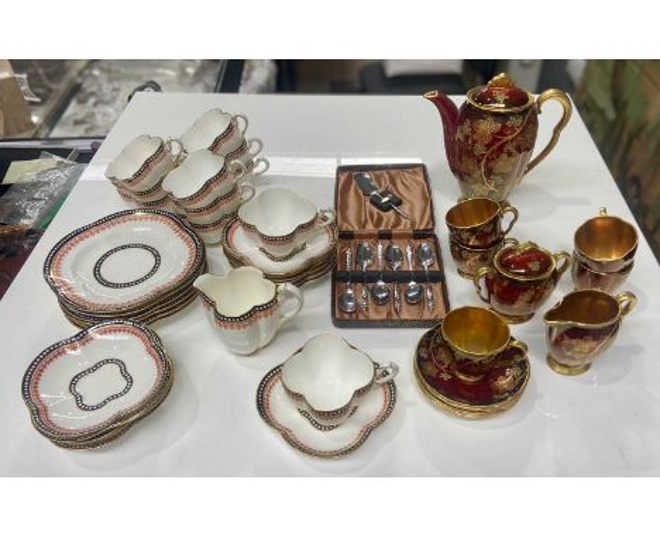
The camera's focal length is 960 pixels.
The real-world length of the dessert plate at (124, 261) comes to approximately 19 centimetres.
The distance between the lens and the box lid at (395, 183) is 128 centimetres.
The saucer at (316, 433) appears at a camera distance of 97 centimetres.
